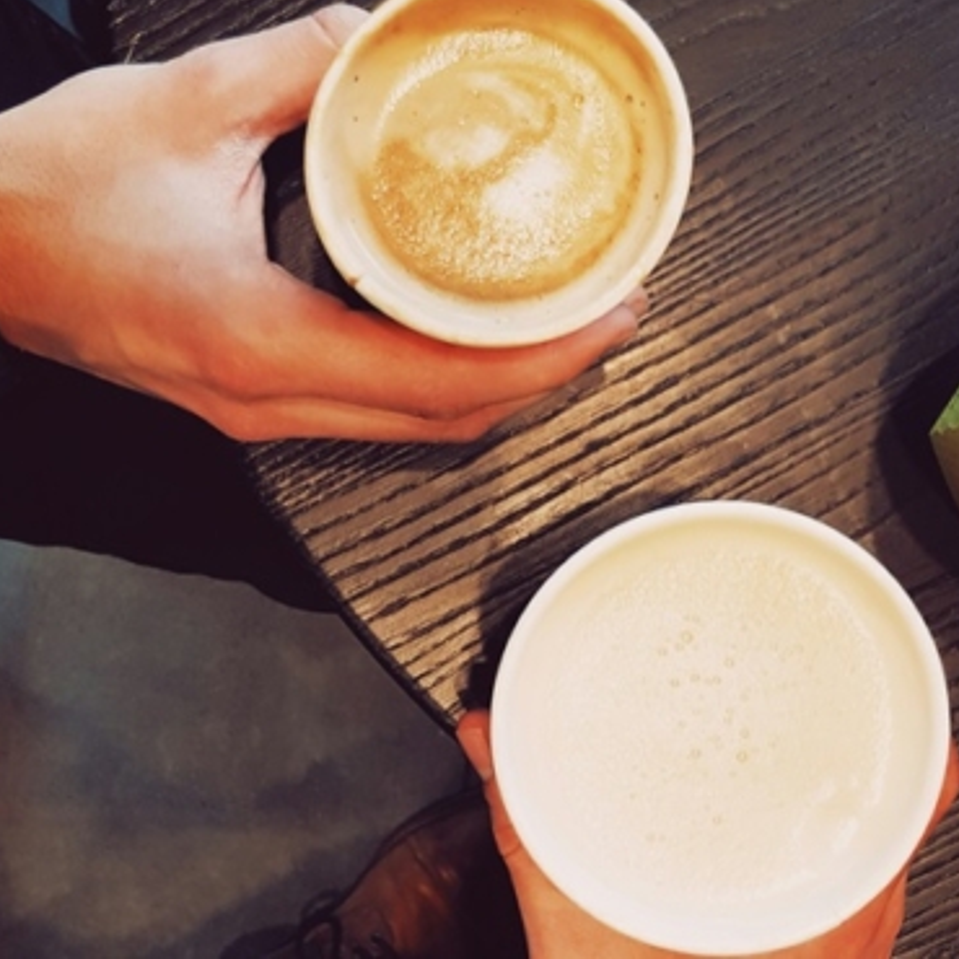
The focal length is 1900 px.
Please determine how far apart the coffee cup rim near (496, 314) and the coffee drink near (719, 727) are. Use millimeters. 99
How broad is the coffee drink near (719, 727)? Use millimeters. 93
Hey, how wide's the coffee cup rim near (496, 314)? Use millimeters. 75
